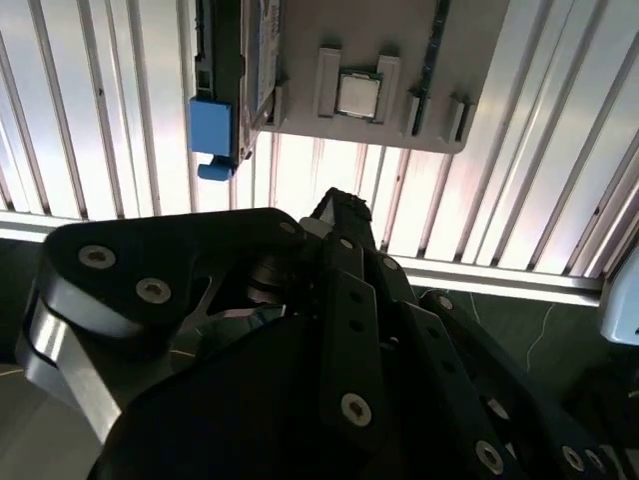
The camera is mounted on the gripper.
| camera-to-surface at column 594, row 92 distance (metres) | 0.329 |
| camera-to-surface at column 567, row 221 distance (metres) | 0.393 |
| camera-to-surface at column 568, row 396 distance (metres) | 1.770 |
| camera-to-surface at column 425, row 211 distance (metres) | 0.396 |
| camera-to-surface at column 376, row 265 distance (metres) | 0.125 |
| camera-to-surface at column 634, row 377 distance (metres) | 1.560 |
